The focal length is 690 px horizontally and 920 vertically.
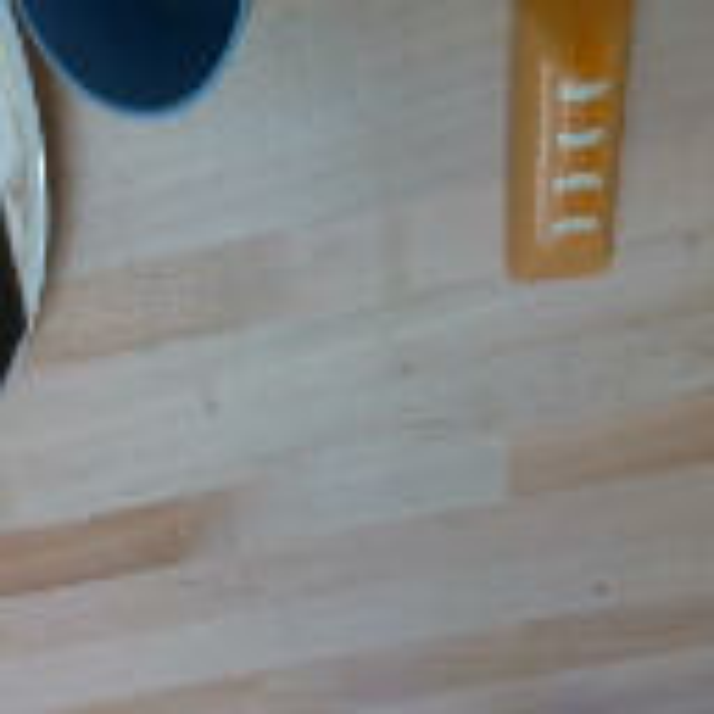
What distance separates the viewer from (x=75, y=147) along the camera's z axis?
0.33 metres

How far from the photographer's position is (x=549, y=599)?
16.96 inches

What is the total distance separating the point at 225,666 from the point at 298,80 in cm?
28.5

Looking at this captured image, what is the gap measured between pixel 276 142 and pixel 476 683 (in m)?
0.29

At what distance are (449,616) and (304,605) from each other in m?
0.09

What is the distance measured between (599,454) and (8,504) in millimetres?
341

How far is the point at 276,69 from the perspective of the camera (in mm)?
318

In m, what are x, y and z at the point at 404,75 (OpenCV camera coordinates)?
(0.021, -0.097, 0.319)

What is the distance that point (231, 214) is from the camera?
343mm

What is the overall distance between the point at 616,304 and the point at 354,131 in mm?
152

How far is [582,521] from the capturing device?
0.41 metres

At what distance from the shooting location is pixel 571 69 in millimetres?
302

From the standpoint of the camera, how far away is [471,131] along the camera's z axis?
1.078 ft

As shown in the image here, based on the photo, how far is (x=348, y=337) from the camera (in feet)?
1.20

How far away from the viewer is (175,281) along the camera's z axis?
0.35m

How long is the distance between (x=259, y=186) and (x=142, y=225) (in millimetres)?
61

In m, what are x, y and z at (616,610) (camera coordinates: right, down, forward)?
(0.161, 0.120, 0.434)

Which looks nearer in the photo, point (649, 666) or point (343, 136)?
point (343, 136)

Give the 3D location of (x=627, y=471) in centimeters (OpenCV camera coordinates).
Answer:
(15.4, 5.0, 39.7)

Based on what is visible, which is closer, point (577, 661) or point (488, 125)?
point (488, 125)

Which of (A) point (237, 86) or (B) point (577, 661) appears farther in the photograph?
(B) point (577, 661)
